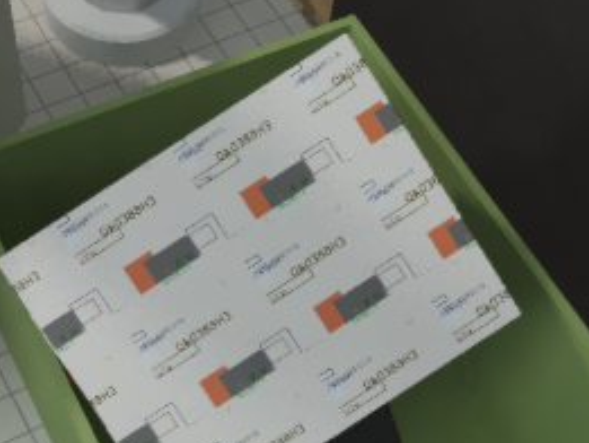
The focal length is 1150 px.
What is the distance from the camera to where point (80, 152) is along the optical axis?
30.54 inches

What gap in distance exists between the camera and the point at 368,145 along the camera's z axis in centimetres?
62.7

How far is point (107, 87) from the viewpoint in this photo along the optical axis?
985 mm

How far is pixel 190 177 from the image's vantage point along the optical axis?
618 mm

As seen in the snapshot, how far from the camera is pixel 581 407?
2.376ft

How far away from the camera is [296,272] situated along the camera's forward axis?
2.053 ft

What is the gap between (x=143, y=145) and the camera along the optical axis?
0.81 metres

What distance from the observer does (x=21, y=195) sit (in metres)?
0.78
